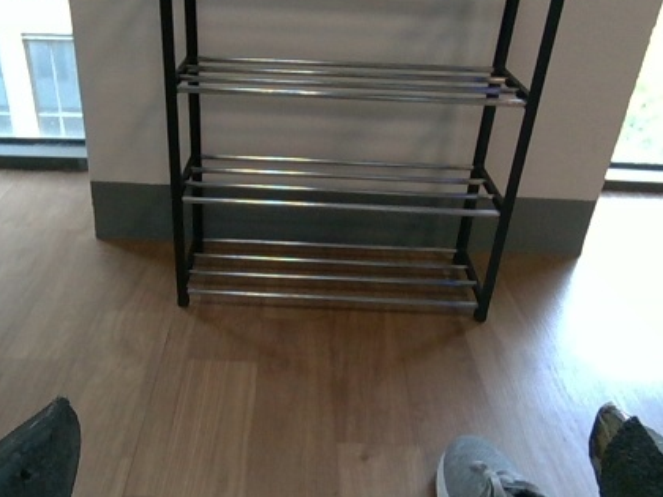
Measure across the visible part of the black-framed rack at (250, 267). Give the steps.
True span ≈ 51.8 cm
Edge pixels: (166, 110), (537, 110)
Apparent span = 537 - 166 = 371 px
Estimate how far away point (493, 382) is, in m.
0.87
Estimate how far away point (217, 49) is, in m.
1.09
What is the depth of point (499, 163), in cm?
119.2
